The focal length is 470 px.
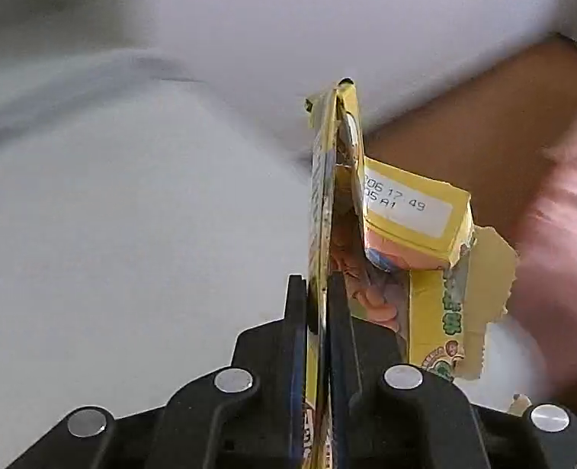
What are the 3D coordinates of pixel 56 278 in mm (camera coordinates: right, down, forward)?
(-136, 29, 252)

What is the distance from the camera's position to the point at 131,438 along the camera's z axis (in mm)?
74

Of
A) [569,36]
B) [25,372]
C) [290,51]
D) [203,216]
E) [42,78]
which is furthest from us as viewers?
[569,36]

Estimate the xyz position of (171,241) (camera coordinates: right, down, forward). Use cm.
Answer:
(-7.2, 0.5, 28.3)

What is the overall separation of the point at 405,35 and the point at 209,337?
1114 mm

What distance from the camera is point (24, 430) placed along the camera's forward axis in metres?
0.20

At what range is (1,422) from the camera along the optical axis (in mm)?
193

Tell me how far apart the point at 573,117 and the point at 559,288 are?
1.56 meters

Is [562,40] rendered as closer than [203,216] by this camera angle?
No

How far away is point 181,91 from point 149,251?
0.543ft

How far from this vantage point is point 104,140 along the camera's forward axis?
327 millimetres

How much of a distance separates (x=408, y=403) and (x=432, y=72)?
151.1 centimetres

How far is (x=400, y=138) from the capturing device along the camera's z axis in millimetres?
1438

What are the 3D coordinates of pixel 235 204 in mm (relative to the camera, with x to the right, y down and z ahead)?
(-35, -19, 310)

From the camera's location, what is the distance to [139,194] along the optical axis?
0.30m

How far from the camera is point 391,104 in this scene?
1.36 m

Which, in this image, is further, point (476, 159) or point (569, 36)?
point (569, 36)

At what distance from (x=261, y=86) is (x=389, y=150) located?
619 mm

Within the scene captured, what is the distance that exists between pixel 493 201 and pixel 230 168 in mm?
1182

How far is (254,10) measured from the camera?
2.413ft

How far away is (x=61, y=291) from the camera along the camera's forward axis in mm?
248

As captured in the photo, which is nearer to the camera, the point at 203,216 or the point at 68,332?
the point at 68,332

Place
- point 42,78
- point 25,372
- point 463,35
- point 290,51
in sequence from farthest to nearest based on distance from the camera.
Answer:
point 463,35 > point 290,51 > point 42,78 > point 25,372
